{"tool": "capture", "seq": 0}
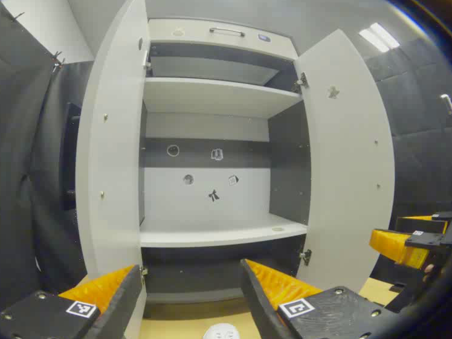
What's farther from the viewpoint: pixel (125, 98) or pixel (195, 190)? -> Pixel (195, 190).
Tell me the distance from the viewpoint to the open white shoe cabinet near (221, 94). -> 585 mm.
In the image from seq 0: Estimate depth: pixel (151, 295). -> 394 mm.
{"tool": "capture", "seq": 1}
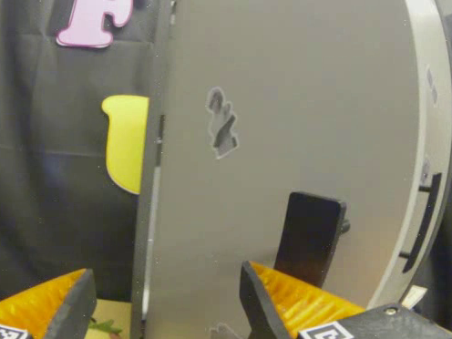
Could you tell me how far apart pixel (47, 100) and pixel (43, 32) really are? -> 241 mm.
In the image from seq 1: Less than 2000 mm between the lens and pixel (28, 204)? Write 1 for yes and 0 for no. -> 1
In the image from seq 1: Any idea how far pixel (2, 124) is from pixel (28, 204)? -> 277 mm.
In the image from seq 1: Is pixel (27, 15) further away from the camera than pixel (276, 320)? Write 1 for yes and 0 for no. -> 1
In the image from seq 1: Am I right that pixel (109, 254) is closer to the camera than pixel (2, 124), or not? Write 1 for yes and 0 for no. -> 0
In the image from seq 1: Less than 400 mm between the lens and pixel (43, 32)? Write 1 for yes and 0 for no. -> 0
